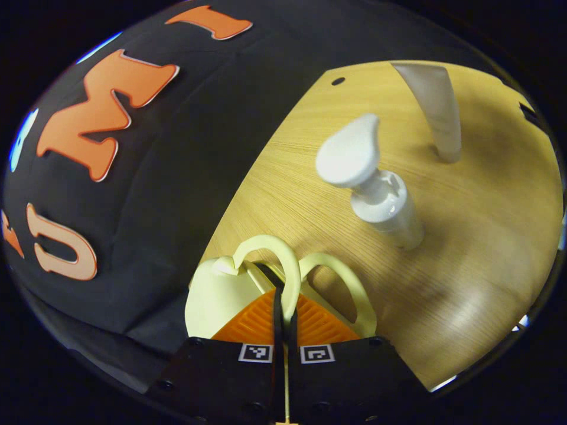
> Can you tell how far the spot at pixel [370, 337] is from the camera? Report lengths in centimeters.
It's about 6.5 centimeters away.
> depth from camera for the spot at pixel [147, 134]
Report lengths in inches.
Looks like 11.6 inches.
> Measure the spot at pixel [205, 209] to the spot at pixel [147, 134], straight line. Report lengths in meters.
roughly 0.276 meters
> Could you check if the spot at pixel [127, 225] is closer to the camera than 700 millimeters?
Yes.
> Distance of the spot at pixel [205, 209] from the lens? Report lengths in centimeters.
Around 48.9 centimeters.
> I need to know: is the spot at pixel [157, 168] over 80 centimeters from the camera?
No.
